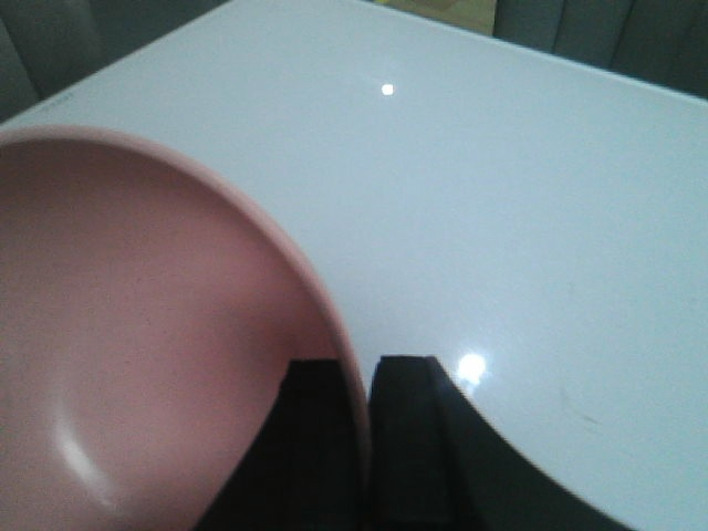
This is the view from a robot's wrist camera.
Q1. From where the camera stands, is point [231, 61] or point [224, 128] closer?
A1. point [224, 128]

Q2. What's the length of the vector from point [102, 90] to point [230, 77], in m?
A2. Roughly 0.157 m.

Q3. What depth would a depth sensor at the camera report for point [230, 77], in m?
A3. Approximately 0.662 m.

